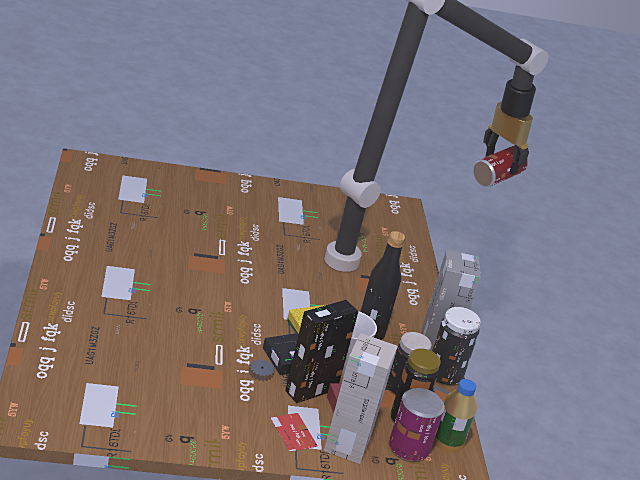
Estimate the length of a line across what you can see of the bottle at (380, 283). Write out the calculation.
Real size ≈ 5.7 cm
Edges: (369, 280), (398, 288)
Size in pixels = √((398 - 369)² + (288 - 280)²) = 30 px
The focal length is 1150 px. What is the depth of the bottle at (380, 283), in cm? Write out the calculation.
Depth = focal length × real size / size in pixels = 1150 × 5.7 / 30 = 218.5 cm
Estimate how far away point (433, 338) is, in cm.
223.7
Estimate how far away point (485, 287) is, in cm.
412.0
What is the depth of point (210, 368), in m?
2.089
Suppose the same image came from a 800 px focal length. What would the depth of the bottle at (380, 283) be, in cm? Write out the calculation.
Depth = focal length × real size / size in pixels = 800 × 5.7 / 30 = 152.0 cm
